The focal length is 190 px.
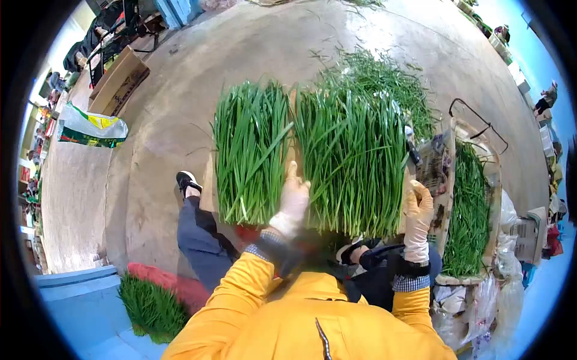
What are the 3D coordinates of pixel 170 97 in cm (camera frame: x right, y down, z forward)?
(-89.8, -57.6, 95.1)

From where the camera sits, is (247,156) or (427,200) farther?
(247,156)

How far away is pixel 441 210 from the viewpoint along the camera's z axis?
0.540 m

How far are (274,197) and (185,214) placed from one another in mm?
352

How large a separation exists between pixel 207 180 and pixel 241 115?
0.678 feet

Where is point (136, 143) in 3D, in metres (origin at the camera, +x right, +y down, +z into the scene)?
(-1.130, -0.252, 0.881)

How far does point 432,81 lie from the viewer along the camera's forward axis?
104.4 centimetres

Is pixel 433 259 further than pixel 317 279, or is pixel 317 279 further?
pixel 433 259

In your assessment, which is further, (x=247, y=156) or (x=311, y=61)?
(x=311, y=61)

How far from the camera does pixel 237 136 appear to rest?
460 millimetres

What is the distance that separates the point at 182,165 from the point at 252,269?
0.818m

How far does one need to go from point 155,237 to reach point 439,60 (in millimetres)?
2655

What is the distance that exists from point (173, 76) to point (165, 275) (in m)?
1.368

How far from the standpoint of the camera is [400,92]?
2.880ft

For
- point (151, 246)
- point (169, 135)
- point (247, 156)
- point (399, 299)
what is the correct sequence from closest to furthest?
point (399, 299) < point (247, 156) < point (151, 246) < point (169, 135)

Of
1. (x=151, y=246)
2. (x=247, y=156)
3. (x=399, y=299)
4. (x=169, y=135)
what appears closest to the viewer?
(x=399, y=299)

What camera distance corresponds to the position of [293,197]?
38.3cm

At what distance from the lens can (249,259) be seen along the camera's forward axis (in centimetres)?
31.0

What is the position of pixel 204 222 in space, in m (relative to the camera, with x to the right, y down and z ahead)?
(-0.314, 0.139, 0.541)

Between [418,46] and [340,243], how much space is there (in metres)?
1.834

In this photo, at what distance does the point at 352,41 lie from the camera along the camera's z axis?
106.2 centimetres

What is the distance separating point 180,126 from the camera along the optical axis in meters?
0.918

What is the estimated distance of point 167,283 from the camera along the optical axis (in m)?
0.716
